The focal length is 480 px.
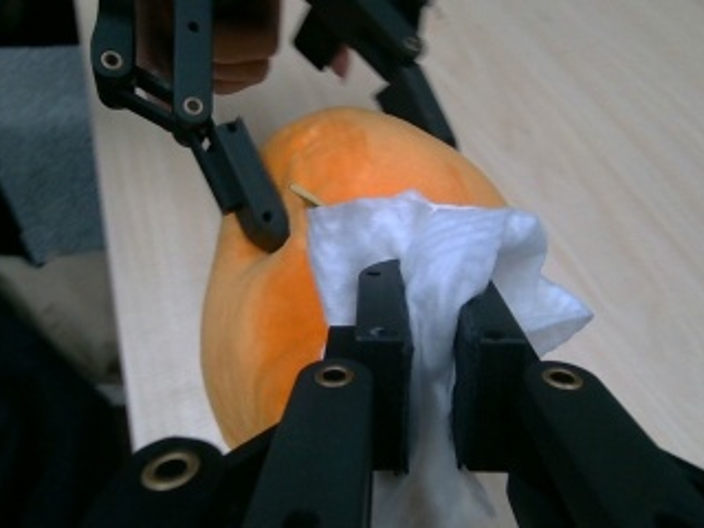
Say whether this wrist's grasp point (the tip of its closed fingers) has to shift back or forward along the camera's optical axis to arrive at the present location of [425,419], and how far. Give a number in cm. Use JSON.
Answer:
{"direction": "back", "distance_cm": 2.9}

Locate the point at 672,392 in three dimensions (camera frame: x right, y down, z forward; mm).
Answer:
(145, 58, 209)

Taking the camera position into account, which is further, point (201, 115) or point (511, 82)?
point (511, 82)

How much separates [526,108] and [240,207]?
25.4 centimetres

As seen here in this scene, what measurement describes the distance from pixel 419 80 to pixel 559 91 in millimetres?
208

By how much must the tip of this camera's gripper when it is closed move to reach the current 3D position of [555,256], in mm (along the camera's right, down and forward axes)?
(95, -11, 138)

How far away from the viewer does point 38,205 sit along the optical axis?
1.120m

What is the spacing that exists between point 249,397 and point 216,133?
7.0cm

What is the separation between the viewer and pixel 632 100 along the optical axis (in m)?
0.322

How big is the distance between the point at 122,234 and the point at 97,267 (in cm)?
9.7

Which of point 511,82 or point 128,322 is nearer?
point 128,322

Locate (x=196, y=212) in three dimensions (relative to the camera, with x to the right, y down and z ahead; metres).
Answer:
(-0.084, -0.028, 0.264)

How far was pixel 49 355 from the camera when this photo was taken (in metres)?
0.261

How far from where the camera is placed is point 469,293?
0.086 m

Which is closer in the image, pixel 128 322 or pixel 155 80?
pixel 155 80

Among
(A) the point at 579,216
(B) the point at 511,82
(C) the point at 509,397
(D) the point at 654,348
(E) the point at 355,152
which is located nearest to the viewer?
(C) the point at 509,397

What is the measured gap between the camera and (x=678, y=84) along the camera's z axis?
0.332 m

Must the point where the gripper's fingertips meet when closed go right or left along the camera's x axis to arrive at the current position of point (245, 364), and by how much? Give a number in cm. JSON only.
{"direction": "left", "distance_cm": 3.7}

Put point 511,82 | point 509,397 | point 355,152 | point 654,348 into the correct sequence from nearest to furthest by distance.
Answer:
point 509,397
point 355,152
point 654,348
point 511,82

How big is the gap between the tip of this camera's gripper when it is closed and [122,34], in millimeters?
100

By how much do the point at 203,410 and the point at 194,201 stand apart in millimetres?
118

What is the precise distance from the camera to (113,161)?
0.284 meters

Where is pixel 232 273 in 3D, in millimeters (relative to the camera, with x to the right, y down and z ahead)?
(-33, 3, 133)

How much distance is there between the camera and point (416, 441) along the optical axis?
8.3 cm

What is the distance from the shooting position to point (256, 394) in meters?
0.104

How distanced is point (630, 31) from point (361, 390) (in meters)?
0.425

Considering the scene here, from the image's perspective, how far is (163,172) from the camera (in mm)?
279
